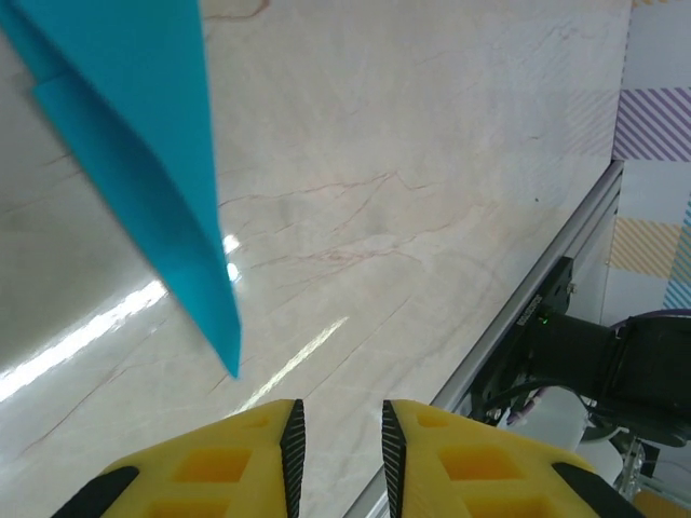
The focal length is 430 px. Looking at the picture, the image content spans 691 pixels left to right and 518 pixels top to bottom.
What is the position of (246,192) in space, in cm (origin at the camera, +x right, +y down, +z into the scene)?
(-3.0, -2.2, 13.6)

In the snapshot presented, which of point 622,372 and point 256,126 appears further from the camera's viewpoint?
point 622,372

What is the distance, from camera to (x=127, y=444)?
0.410 feet

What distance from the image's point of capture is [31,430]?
0.344 feet

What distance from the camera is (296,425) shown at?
0.278ft

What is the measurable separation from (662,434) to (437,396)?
0.157 metres

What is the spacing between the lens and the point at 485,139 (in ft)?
0.811

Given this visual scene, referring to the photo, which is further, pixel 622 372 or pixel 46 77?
pixel 622 372

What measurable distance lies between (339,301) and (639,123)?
0.531 metres

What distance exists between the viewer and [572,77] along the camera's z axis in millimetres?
330

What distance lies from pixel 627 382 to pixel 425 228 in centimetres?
21.5

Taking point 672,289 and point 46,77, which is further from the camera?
point 672,289

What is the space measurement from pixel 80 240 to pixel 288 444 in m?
0.072

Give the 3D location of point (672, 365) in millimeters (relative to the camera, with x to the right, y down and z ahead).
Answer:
(231, 73, 292)

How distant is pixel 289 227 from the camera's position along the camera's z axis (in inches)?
6.00

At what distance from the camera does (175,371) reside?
5.17 inches

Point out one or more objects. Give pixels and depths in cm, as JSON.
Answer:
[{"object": "worktop", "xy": [432, 162], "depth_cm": 21.1}]

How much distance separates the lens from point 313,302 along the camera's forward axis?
0.561 ft
